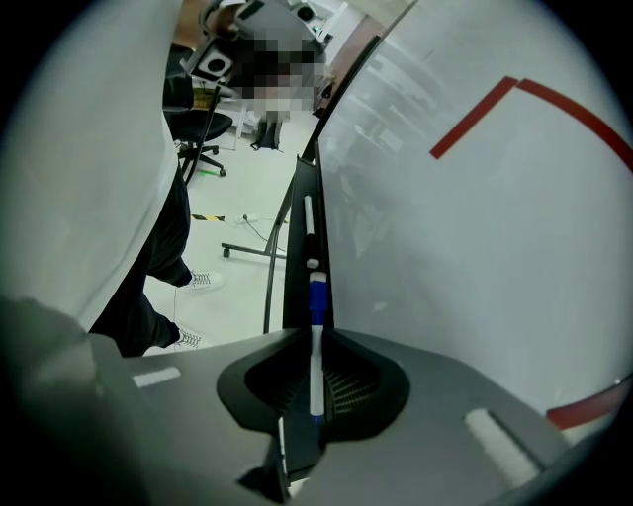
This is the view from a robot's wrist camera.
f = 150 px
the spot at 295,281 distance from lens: 152 mm
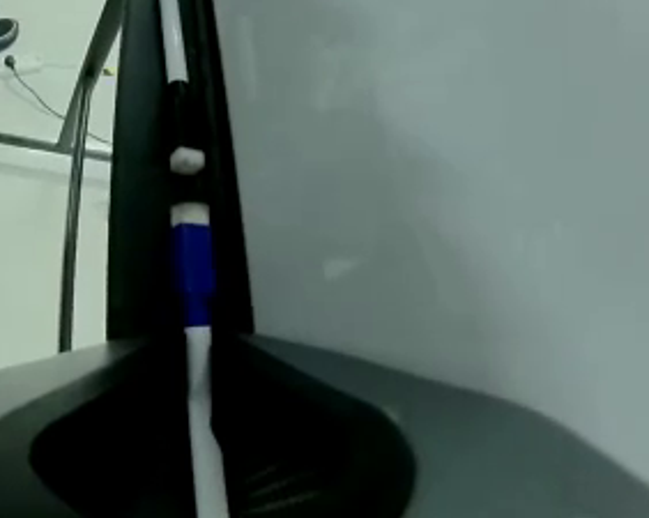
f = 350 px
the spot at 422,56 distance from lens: 77 mm
